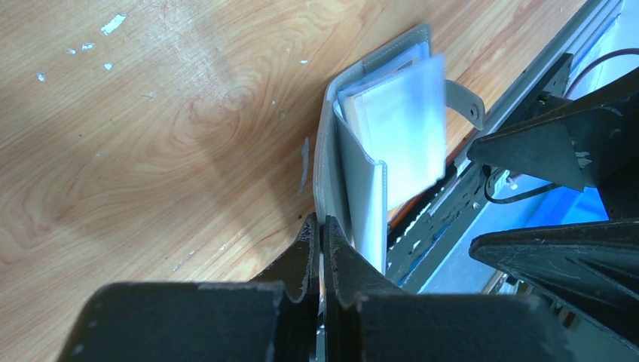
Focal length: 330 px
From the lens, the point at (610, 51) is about 55.5 cm away.
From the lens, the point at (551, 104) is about 37.6 cm away.
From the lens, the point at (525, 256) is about 13.3 cm away.
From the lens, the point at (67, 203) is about 11.4 cm away.
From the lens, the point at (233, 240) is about 17.1 cm away.
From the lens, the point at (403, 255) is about 32.2 cm away.
